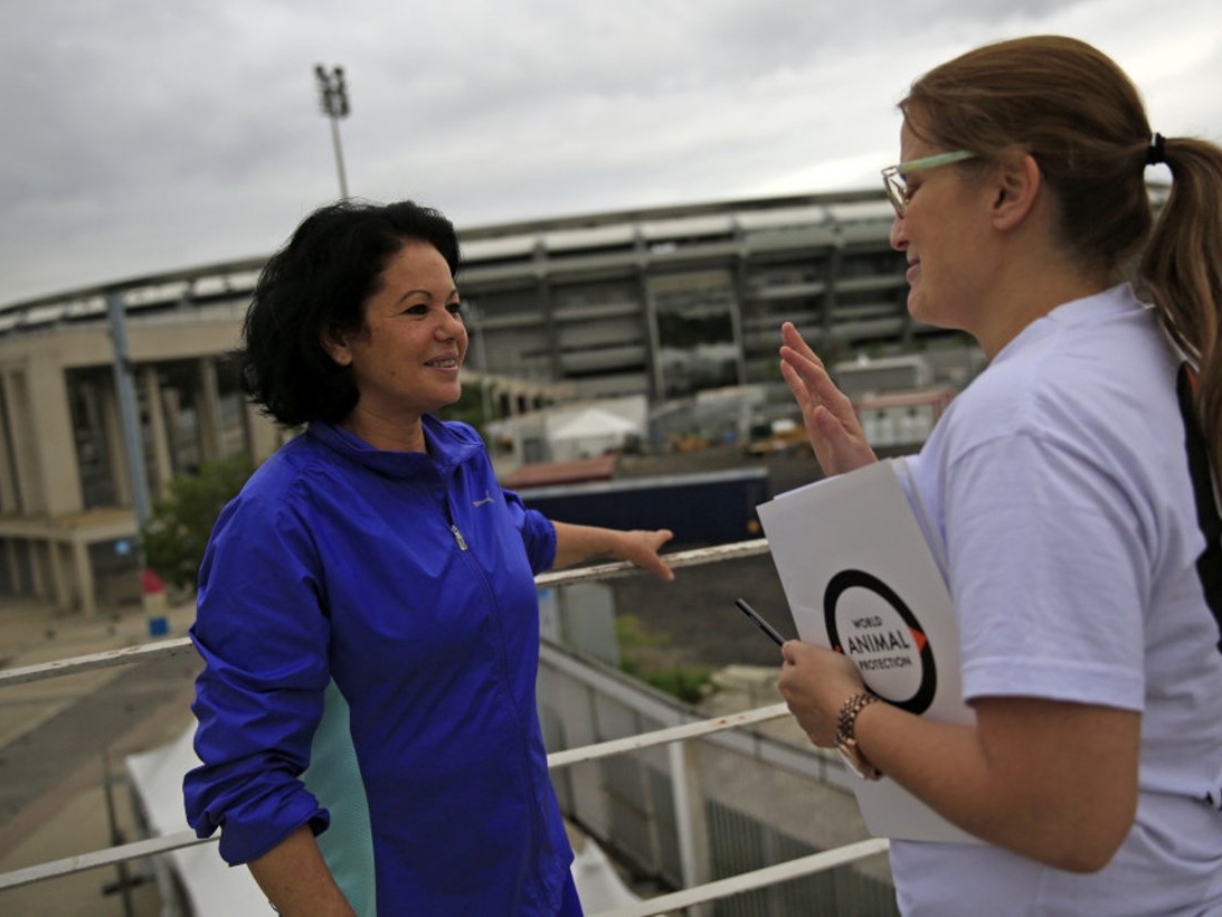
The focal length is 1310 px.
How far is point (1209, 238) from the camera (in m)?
0.903
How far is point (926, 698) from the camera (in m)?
0.893
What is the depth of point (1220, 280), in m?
0.893
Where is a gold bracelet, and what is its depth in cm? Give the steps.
Location: (851, 735)
Endpoints: (851, 697), (858, 775)
Size in the image = sqrt((858 - 851)**2 + (775 - 697)**2) = 78 px
Actual size ~ 5.5 cm
Depth = focal length * actual size / size in the image = 1310 * 5.5 / 78 = 92.4 cm
